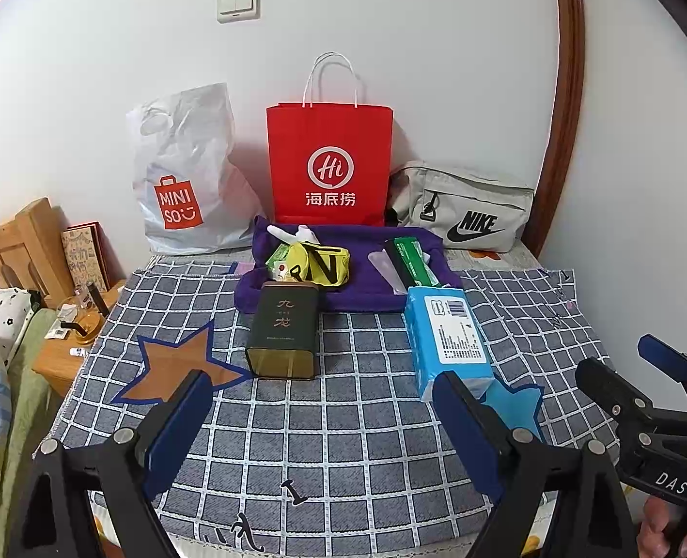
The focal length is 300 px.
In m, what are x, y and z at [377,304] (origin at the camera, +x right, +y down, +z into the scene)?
(0.050, 0.038, 0.439)

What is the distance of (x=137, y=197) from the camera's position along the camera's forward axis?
0.468 metres

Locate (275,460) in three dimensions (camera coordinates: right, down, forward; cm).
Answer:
(-6.9, 19.1, 26.6)

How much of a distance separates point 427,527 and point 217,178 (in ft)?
1.830

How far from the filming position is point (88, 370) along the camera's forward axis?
0.297 meters

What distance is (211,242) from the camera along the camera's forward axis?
523 millimetres

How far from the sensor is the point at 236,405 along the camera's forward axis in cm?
31.4

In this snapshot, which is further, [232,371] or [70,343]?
[70,343]

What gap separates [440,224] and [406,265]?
16.3 cm

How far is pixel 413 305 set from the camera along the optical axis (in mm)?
397

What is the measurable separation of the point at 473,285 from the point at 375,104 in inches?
16.72

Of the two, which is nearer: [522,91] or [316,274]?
[316,274]

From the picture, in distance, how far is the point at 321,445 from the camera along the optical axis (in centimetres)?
28.7

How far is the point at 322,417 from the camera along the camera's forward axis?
315 mm

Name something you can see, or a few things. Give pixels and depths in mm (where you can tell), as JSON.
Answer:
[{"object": "yellow pouch", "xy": [322, 266], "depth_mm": 479}, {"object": "purple tray", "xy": [352, 289]}, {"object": "green pack", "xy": [412, 263], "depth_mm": 505}, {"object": "red paper bag", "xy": [330, 163], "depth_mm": 524}, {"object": "dark tea tin", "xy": [282, 329], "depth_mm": 337}, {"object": "grey Nike bag", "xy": [463, 212], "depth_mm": 577}]

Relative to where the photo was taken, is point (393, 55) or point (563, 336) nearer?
point (563, 336)

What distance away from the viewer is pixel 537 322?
1.482ft

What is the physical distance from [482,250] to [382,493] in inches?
21.86
